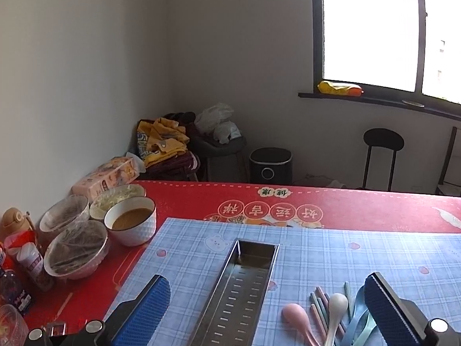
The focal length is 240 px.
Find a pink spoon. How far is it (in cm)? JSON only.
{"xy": [296, 316], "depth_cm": 38.1}
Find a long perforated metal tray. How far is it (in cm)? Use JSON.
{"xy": [220, 343], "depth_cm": 35.2}
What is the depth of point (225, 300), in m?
0.426
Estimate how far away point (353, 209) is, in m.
0.661
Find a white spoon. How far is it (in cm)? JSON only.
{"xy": [338, 302], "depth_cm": 39.2}
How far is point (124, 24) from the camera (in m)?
0.731
